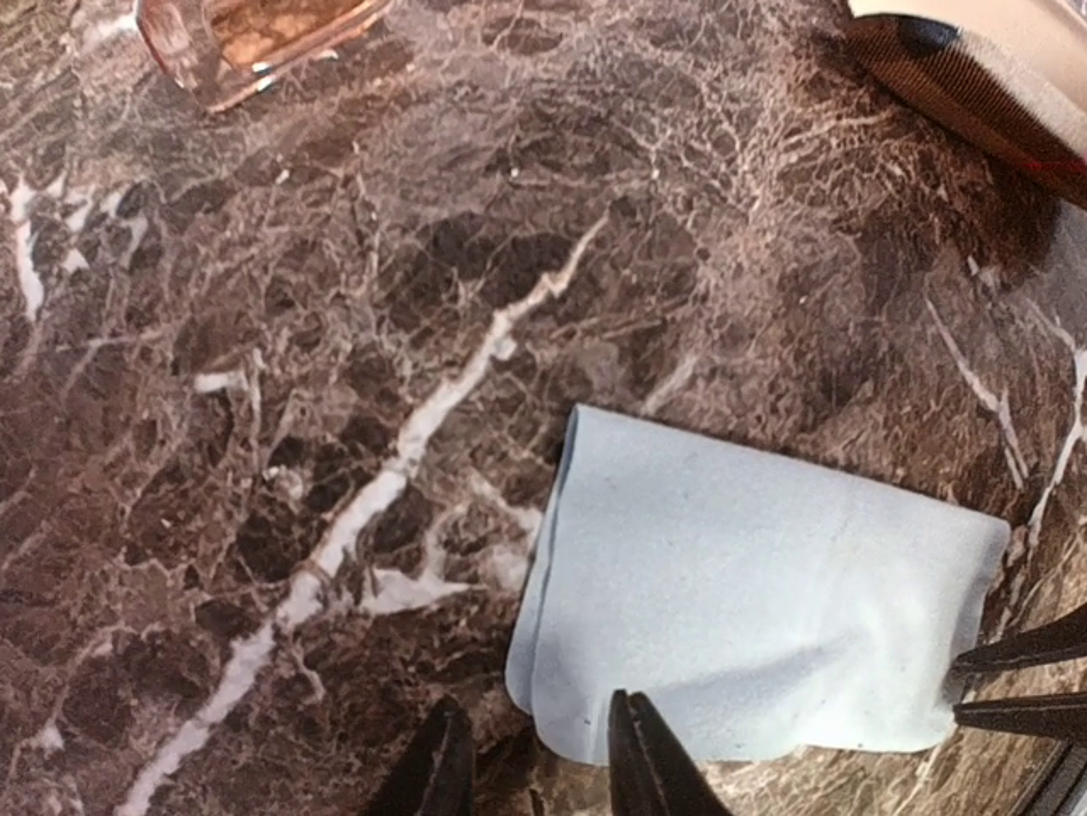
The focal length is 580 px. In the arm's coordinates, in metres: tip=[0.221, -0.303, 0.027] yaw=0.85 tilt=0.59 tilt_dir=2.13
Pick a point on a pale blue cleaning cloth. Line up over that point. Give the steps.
Pale blue cleaning cloth: pixel (787, 602)
Going straight down, the gripper lands at: (529, 695)
Offset right in the picture ≈ 0.058 m
Offset up in the picture ≈ 0.013 m
Picture right, in the arm's axes = (cos(yaw), sin(yaw)) = (cos(0.85), sin(0.85)) = (0.660, 0.751)
Picture up, in the arm's axes = (-sin(yaw), cos(yaw)) = (-0.751, 0.660)
Move = offset right × picture right + offset up × picture up = 0.058 × (0.660, 0.751) + 0.013 × (-0.751, 0.660) = (0.029, 0.052) m
Goal = tip + move = (0.221, -0.303) + (0.029, 0.052) = (0.250, -0.251) m
Distance to move = √(0.029² + 0.052²) = 0.060 m
Lined up before moving (within 0.02 m)? 0.060 ≥ 0.02, so no
